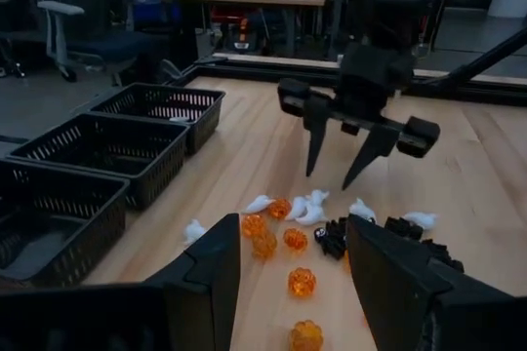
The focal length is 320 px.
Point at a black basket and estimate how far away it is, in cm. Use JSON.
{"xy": [127, 149], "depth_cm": 40.9}
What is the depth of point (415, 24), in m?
0.316
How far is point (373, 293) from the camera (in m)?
0.086
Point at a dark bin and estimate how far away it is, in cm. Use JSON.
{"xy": [157, 102], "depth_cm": 48.8}
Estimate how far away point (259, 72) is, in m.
0.642
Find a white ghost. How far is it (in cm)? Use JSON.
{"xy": [262, 201], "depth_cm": 32.7}
